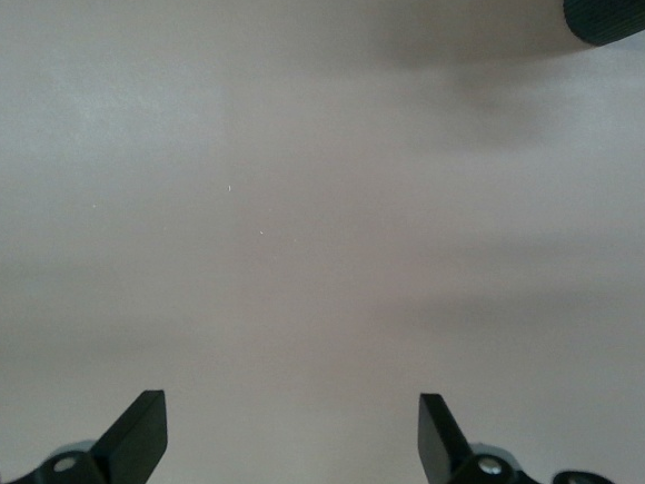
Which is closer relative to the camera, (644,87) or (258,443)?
(644,87)

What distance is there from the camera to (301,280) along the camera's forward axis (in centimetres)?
56.1

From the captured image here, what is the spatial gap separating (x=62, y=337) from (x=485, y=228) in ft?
1.898

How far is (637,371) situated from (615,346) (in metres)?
0.051

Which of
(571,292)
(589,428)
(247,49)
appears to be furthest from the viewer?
(589,428)

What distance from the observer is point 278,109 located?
1.706 ft

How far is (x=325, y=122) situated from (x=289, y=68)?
75 millimetres

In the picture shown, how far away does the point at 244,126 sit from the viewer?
1.718 feet

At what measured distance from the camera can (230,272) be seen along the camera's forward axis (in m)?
0.559

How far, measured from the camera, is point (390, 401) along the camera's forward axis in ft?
1.945

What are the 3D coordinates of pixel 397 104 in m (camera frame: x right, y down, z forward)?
(0.090, -0.166, 0.517)

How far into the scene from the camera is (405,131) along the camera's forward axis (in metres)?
0.524

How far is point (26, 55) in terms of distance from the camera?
510mm

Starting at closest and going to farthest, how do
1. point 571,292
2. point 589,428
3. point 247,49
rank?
point 247,49, point 571,292, point 589,428

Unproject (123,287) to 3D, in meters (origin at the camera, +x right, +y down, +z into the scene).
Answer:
(-0.261, 0.060, 0.564)

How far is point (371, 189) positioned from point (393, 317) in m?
0.171

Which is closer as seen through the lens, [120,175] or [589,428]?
[120,175]

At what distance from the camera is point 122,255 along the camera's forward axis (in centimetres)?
55.5

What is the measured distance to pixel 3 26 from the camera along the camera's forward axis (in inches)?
19.85

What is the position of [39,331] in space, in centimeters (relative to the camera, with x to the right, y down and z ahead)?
(-38.2, 12.0, 57.6)

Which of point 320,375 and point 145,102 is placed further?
point 320,375

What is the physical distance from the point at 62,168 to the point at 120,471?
0.520 metres

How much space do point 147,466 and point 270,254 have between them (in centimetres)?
42.7
